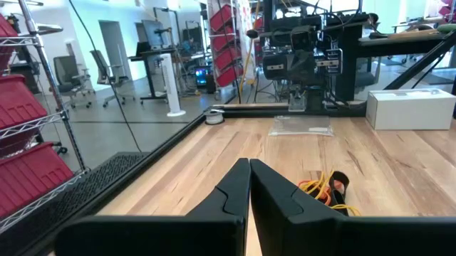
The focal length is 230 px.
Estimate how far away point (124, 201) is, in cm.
40.6
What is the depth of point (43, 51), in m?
1.010
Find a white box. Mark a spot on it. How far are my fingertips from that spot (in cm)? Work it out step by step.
Where the fingertips would meet: at (251, 170), depth ≈ 11.0 cm
White box: at (415, 109), depth ≈ 54.0 cm
Forward = object depth - fingertip depth = 54.0 - 11.0 = 43.0 cm
Right of the fingertips ≈ 43.0 cm
Down from the fingertips ≈ -6.9 cm
Straight-line distance = √(forward² + right² + down²) = √(43.0² + 43.0² + (-6.9)²) = 61.2 cm
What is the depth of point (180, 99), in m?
4.530
